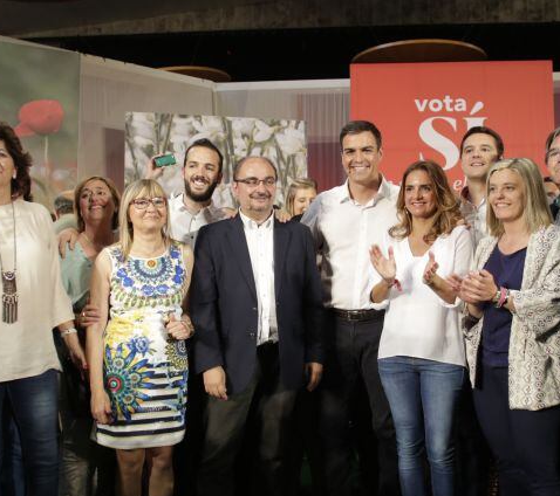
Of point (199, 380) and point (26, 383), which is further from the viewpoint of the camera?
point (199, 380)

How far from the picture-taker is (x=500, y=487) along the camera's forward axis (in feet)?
9.15

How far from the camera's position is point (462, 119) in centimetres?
747

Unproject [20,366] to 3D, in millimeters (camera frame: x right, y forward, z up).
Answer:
(-906, 2573, -416)

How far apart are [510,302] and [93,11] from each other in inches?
408

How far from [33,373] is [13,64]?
15.3 ft

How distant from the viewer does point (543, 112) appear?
7362mm

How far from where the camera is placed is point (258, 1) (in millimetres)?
11800

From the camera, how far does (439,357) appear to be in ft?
9.35

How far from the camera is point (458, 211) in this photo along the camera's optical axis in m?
3.04

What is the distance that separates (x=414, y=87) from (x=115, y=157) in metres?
3.08

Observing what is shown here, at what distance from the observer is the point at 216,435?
9.79 feet

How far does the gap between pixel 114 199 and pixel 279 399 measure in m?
1.20

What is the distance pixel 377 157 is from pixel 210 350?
3.83ft

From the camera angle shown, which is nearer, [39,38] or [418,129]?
[418,129]

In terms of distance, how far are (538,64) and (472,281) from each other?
550 centimetres

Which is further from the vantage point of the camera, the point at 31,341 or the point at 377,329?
the point at 377,329

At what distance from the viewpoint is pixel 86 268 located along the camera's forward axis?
3266 mm

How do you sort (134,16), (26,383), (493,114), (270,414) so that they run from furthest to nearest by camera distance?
(134,16), (493,114), (270,414), (26,383)

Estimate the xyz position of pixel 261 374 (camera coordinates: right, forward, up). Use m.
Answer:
(-0.08, 3.06, -0.53)

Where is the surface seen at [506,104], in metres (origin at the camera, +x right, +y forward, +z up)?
(2.23, 7.41, 1.41)

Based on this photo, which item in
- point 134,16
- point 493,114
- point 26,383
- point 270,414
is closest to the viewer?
point 26,383

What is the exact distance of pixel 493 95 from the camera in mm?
7425
